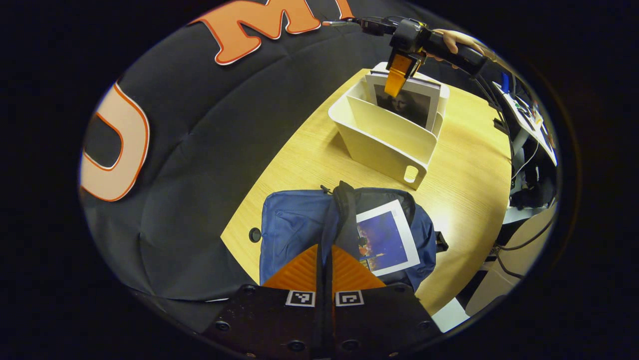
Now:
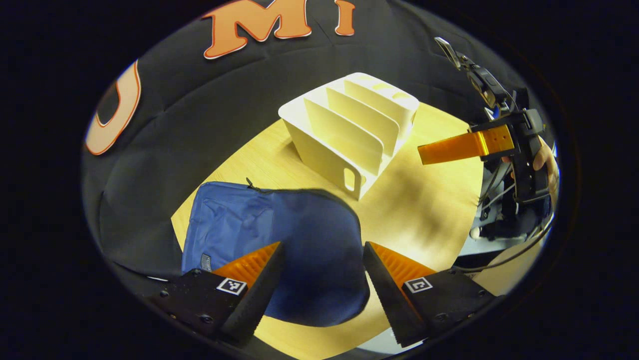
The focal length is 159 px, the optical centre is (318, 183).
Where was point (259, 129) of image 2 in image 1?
[293, 130]
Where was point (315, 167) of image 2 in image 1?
[368, 163]
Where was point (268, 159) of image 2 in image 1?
[314, 161]
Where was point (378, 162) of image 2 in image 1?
[431, 152]
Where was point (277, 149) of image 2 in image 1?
[320, 148]
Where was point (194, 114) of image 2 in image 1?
[225, 128]
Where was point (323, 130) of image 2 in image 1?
[370, 126]
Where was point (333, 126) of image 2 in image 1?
[383, 122]
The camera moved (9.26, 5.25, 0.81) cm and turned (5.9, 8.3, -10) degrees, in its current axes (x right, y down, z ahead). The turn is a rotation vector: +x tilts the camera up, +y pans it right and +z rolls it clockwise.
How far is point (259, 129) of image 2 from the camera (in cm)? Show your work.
Same point in image 1: (293, 130)
Lens distortion: too large to triangulate
Depth ≈ 56.9 cm
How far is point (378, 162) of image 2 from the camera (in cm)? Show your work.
Same point in image 1: (431, 152)
Lens distortion: too large to triangulate
Depth ≈ 35.3 cm
